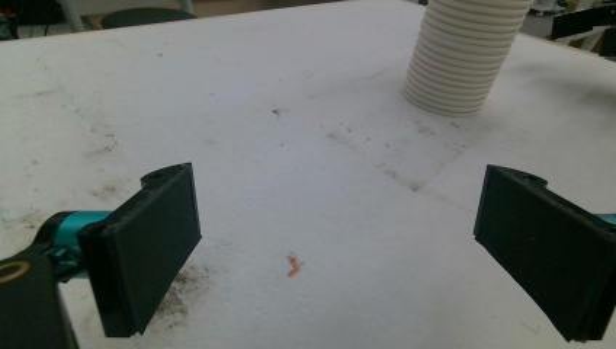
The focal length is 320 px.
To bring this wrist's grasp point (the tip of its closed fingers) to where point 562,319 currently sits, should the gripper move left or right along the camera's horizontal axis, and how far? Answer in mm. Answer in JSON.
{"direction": "right", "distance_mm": 43}

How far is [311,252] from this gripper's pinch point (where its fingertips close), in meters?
0.05

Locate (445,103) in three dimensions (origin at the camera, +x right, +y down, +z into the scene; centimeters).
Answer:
(11.5, -5.9, 26.3)

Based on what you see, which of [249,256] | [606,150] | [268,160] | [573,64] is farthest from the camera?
[573,64]

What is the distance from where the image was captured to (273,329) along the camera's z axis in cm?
12.0

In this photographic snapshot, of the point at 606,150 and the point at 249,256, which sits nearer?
the point at 249,256

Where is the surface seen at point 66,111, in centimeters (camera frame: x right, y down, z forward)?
(-17.1, -4.5, 22.1)

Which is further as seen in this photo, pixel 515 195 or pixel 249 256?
pixel 249 256

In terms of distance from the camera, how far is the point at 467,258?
15.6 cm

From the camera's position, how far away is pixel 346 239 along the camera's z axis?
0.517 feet

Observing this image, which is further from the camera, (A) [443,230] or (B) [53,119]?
(B) [53,119]

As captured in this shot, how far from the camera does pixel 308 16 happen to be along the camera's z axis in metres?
0.49

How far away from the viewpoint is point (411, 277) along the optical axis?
0.14 m

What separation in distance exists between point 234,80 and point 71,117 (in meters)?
0.13

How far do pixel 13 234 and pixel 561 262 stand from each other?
0.653ft

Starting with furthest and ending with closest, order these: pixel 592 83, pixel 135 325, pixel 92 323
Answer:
1. pixel 592 83
2. pixel 92 323
3. pixel 135 325

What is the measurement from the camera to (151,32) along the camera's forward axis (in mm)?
363

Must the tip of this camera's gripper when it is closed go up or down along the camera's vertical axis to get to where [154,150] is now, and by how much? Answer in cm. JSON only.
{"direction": "up", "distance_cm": 2.3}

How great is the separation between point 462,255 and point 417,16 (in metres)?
0.53

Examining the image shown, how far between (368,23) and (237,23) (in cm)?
20.2

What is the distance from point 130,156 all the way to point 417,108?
229mm

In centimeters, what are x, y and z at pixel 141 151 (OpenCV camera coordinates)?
(-10.3, -1.4, 19.4)

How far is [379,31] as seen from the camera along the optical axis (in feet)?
1.52

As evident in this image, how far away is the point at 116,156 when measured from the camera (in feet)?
0.62

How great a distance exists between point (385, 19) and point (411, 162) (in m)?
0.40

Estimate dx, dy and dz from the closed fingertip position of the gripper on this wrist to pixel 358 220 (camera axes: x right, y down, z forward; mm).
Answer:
(17, 17, 55)

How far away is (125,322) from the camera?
6.3 cm
